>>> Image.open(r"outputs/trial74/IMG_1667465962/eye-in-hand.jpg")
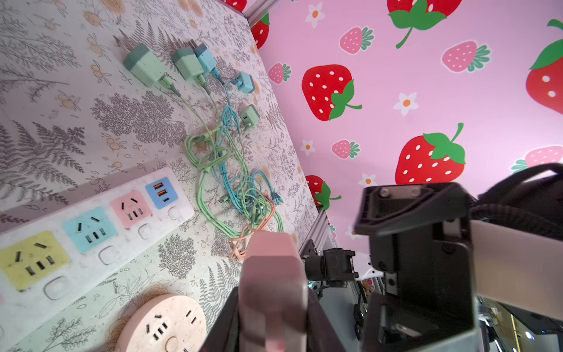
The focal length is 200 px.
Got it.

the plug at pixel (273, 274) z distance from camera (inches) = 3.0
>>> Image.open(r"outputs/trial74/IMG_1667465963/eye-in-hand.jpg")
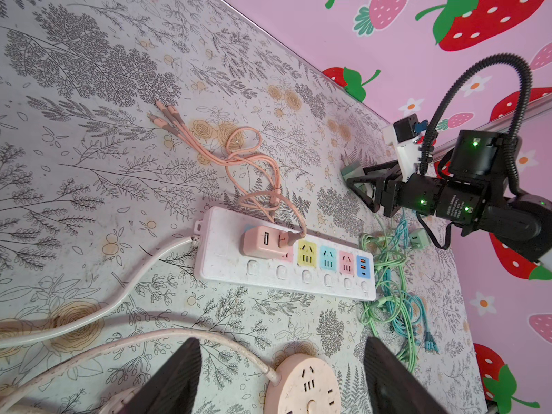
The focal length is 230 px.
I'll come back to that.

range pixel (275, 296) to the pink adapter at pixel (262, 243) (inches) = 4.4
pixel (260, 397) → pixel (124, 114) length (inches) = 13.7
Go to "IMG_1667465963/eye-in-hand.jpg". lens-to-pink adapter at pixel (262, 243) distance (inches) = 9.4
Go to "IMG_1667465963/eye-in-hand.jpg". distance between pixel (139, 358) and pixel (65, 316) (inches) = 2.8
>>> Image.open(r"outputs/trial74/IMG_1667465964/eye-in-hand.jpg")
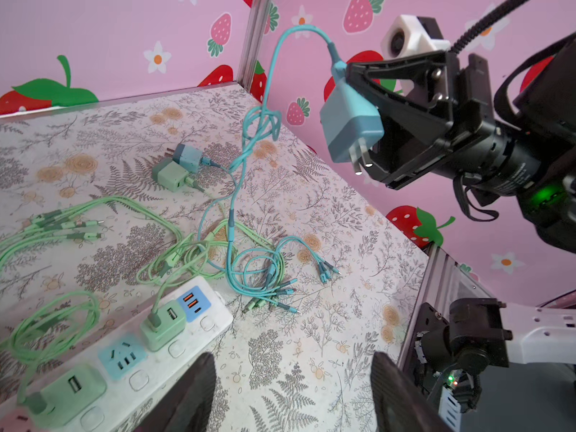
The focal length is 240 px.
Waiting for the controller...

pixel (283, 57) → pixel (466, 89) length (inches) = 24.6
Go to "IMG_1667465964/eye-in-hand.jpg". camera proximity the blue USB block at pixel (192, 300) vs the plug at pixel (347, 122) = plug
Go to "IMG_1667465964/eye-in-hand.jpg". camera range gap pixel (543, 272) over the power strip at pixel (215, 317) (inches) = 8.8
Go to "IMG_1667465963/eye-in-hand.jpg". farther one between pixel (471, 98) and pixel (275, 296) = pixel (471, 98)
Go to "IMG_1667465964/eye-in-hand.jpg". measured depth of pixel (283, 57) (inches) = 27.2
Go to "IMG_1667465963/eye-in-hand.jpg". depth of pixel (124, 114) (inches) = 10.9
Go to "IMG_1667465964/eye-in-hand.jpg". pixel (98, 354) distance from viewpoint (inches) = 9.9
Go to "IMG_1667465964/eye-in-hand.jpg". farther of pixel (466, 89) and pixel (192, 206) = pixel (192, 206)
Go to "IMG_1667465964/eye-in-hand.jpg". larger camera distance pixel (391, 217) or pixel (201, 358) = pixel (391, 217)
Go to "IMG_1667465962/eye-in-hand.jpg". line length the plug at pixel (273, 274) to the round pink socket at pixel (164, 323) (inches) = 9.6
